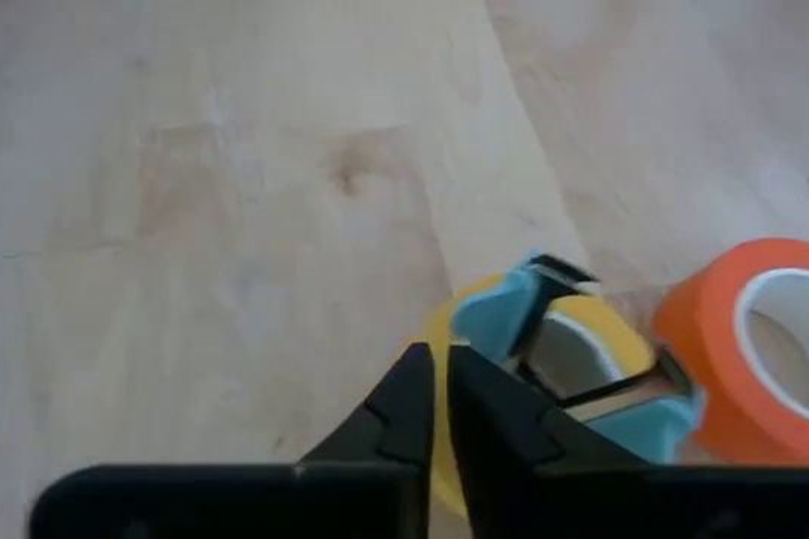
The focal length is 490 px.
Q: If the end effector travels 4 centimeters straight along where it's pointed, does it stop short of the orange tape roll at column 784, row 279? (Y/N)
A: N.
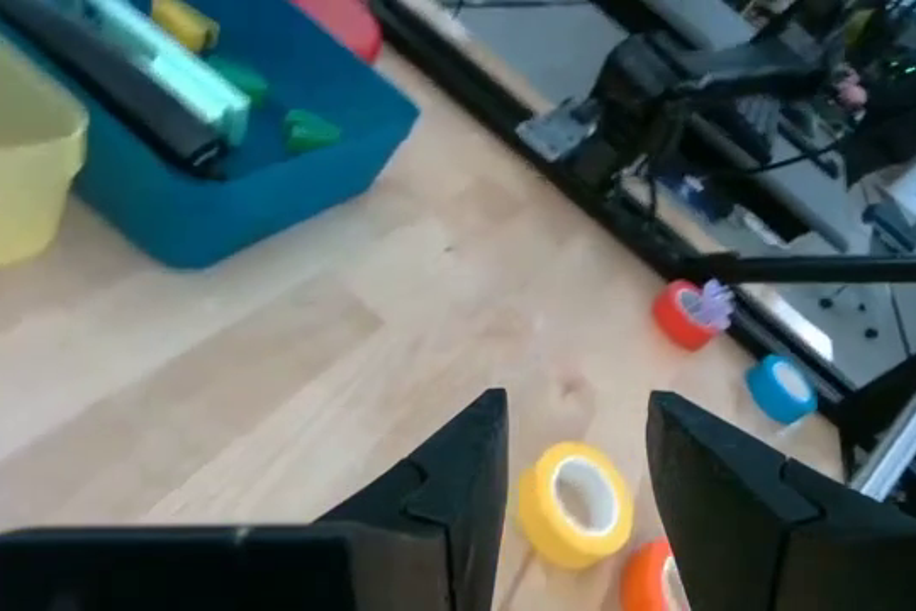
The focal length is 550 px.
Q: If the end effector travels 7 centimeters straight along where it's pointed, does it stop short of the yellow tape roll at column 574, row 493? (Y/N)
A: Y.
